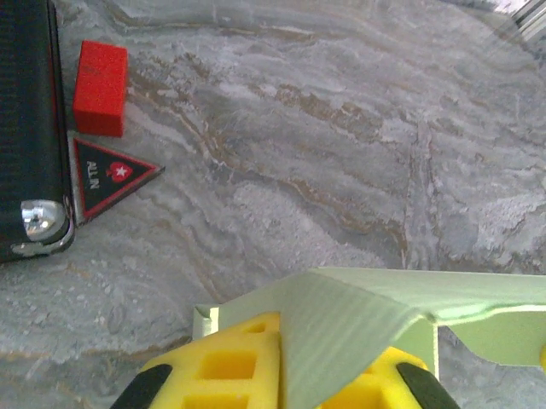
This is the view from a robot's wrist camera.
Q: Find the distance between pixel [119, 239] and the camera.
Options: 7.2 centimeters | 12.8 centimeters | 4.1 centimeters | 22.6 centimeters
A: 22.6 centimeters
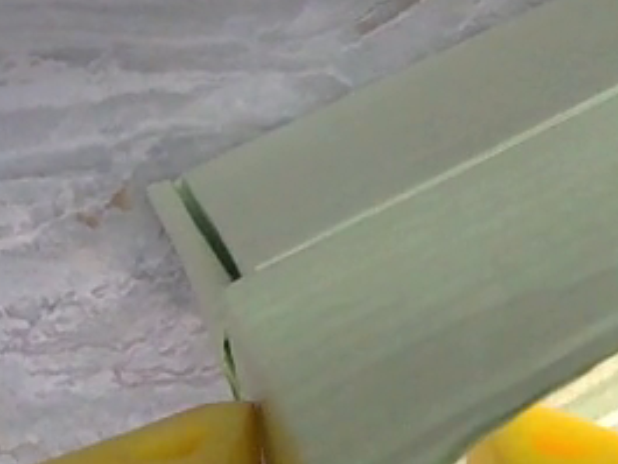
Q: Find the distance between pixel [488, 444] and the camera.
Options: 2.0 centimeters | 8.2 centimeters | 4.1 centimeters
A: 8.2 centimeters
